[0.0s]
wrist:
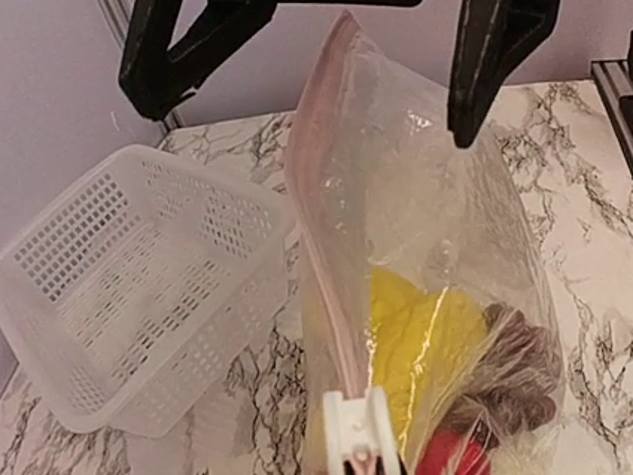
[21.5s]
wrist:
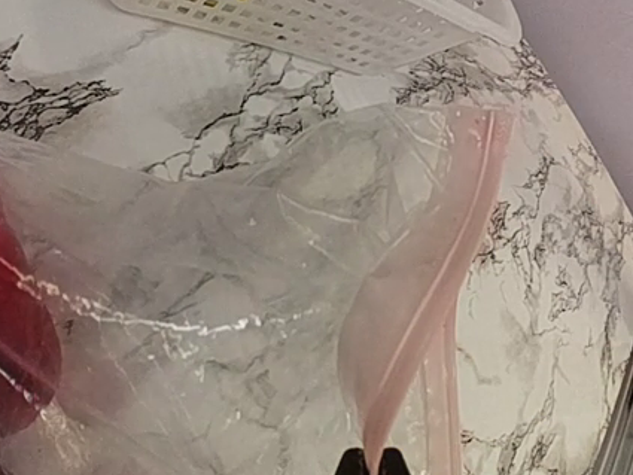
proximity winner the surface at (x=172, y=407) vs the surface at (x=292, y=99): surface at (x=172, y=407)
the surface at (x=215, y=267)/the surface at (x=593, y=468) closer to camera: surface at (x=215, y=267)
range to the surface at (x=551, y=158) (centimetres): 48.0
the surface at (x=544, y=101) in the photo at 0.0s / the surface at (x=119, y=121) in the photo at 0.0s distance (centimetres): 65.5
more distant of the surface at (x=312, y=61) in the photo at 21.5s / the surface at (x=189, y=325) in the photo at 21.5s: surface at (x=312, y=61) in the photo at 21.5s
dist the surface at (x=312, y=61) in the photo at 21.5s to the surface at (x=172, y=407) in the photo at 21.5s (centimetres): 22.8
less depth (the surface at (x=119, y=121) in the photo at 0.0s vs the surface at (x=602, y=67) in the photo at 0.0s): surface at (x=602, y=67) in the photo at 0.0s
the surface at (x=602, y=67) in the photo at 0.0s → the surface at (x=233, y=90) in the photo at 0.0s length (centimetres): 59.5
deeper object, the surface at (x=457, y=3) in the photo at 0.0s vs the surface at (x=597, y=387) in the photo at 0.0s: surface at (x=457, y=3) in the photo at 0.0s
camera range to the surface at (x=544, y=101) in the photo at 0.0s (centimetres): 59.9
